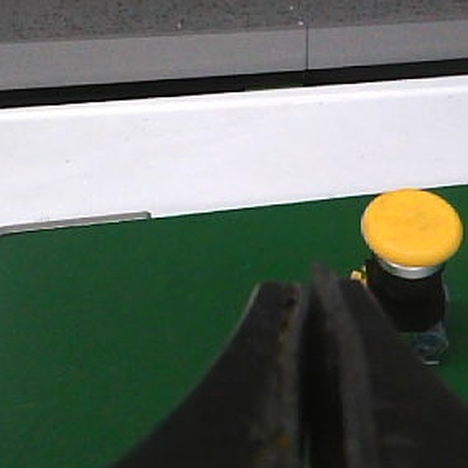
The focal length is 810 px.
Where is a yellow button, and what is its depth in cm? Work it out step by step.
Pixel: (411, 226)
Edge pixels: (361, 228), (462, 228)
Span in pixels = 462 - 361 = 101 px
True span ≈ 3.7 cm
Distance from the camera = focal length × true span / span in pixels = 810 × 3.7 / 101 = 29.7 cm
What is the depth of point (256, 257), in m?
0.392
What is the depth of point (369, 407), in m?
0.082
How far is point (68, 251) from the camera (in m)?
0.393
